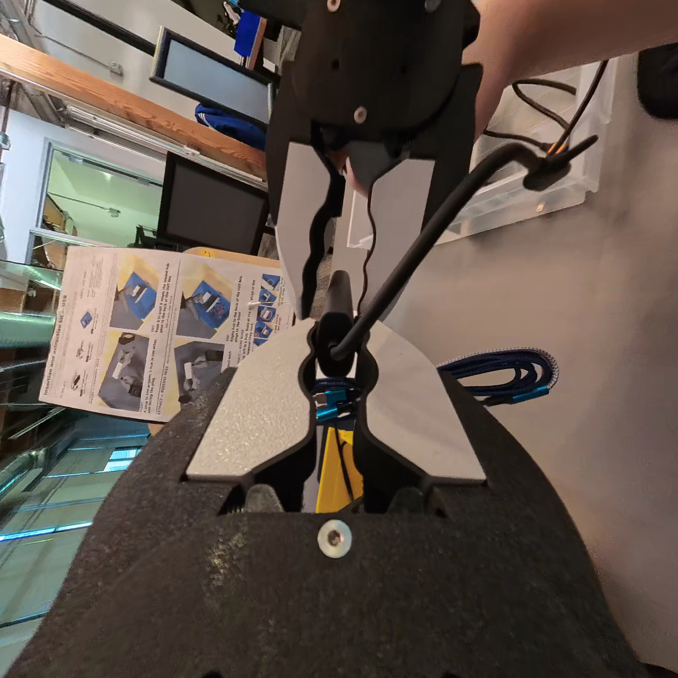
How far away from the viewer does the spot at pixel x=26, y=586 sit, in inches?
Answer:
About 121.2 inches
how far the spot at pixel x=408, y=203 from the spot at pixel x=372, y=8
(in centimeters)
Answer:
About 7.4 centimeters
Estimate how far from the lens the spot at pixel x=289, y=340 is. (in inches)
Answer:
About 4.3 inches
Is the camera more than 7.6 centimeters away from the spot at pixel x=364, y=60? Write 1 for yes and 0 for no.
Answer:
1
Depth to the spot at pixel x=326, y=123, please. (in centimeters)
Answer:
About 13.1 centimeters
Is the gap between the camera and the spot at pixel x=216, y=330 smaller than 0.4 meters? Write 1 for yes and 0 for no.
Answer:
0
